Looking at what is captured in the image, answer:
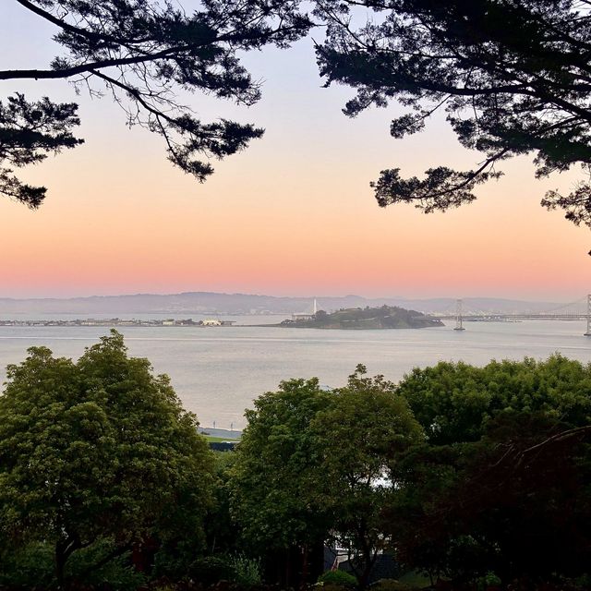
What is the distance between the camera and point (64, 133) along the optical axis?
6164 mm

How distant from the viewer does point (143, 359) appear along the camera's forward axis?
10.2 meters

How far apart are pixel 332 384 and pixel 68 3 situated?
1688 inches

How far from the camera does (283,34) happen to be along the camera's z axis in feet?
18.6

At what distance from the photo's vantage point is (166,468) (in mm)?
8930

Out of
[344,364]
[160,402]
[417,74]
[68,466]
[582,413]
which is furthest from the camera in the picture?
[344,364]

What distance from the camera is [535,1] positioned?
5.07 metres

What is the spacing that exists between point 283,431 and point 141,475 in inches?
128

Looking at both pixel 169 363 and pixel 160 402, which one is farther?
pixel 169 363

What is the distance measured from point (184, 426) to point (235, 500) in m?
2.13

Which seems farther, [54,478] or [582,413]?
[582,413]

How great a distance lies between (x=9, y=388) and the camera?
9648 mm

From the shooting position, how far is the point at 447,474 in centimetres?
791

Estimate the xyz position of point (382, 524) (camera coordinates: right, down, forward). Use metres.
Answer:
(1.08, 2.84, 7.09)

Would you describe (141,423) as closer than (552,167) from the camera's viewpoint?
No

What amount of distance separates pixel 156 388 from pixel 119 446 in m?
1.61

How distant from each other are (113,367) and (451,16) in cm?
766

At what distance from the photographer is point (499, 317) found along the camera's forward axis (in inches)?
3140

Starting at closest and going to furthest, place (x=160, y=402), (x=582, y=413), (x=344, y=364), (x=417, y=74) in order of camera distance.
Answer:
1. (x=417, y=74)
2. (x=160, y=402)
3. (x=582, y=413)
4. (x=344, y=364)

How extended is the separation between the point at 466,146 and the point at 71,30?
15.6 feet

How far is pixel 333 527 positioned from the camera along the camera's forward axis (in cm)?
1015

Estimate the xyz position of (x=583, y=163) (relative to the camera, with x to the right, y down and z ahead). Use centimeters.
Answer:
(301, -138, 598)

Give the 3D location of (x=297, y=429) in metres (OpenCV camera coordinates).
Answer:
(0.05, 2.66, 11.32)
